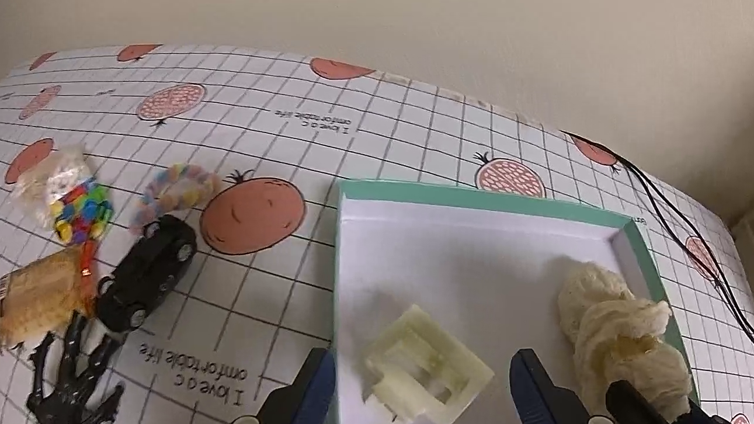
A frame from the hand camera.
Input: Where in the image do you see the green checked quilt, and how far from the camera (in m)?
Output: I'd need a view that shows the green checked quilt, and this one doesn't.
Input: Do you have the car in sight? (Y/N)
Output: Y
Input: Can you see the tray? (Y/N)
Output: Y
